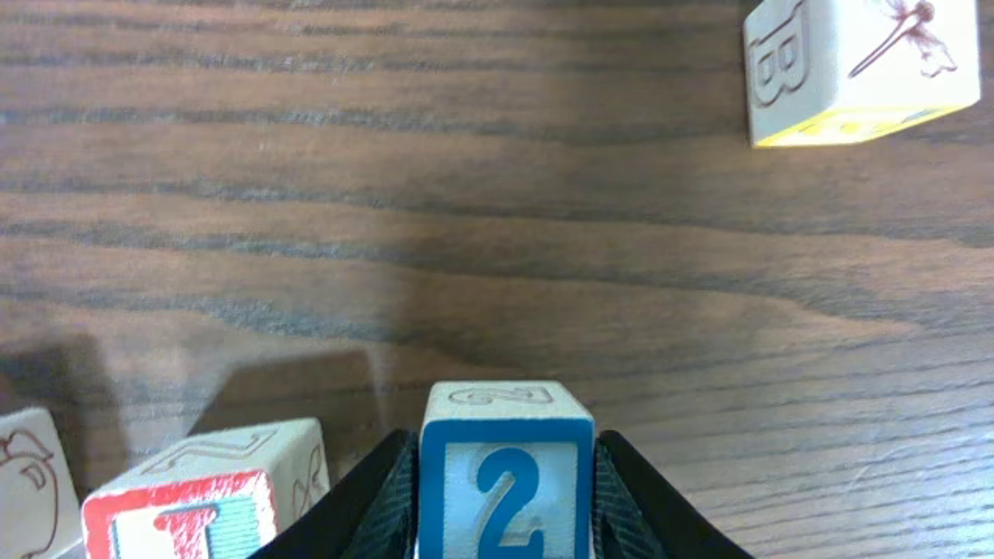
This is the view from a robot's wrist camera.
> how much left or right till im lined up with the cube @ 198,505
Use cm. Roughly is fine.
Left: 5 centimeters.
> Can you tell how far the cube @ 198,505 is from the camera? Use cm. Roughly is fine.
8 centimeters.
